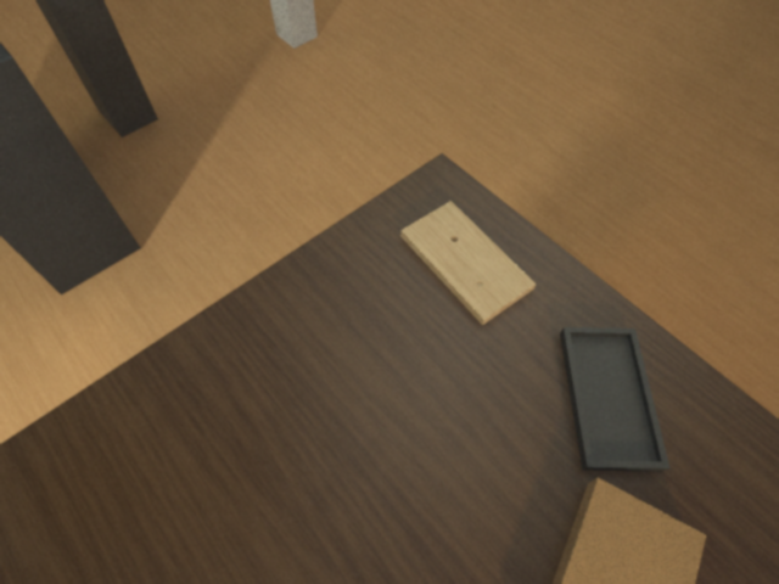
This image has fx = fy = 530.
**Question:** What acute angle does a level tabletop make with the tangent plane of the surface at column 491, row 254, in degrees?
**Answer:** About 0°

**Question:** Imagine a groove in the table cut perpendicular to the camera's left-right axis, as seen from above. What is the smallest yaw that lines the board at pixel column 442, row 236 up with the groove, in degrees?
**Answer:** About 38°

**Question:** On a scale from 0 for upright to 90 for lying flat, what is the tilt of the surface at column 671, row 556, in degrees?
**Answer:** About 90°

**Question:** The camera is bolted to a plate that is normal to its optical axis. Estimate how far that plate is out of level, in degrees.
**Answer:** About 31°

